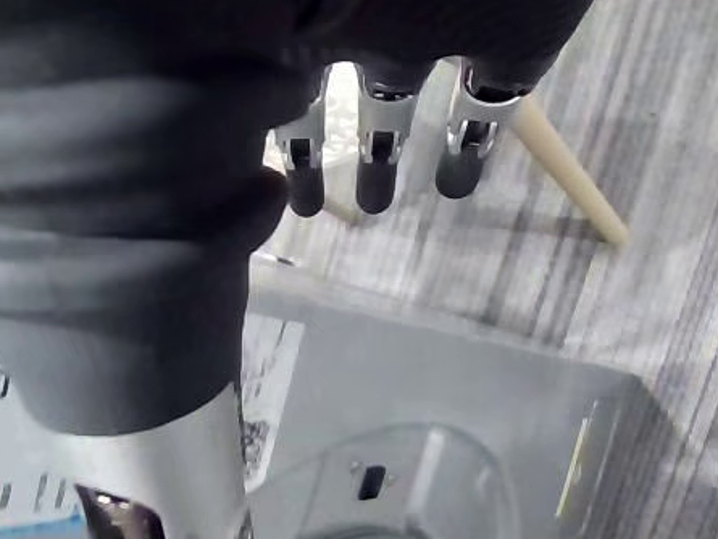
please estimate depth for the spot at pixel 65,302
Measure in inches. Reply in plain English.
=> Around 1.9 inches.
Relative to the camera, is the spot at pixel 604,402 farther off than the spot at pixel 549,505?
=> Yes
depth from camera for the spot at pixel 575,488
Measure in inches. Reply in plain English.
=> Looks like 20.4 inches.
For this photo, is the spot at pixel 20,346 or the spot at pixel 667,110 closer to the camera? Reply in plain English.
=> The spot at pixel 20,346, I think.
Tell me how far into the scene the spot at pixel 237,355 sits, measured from the camera. Measure in inches. Reply in plain English.
=> Around 2.6 inches.
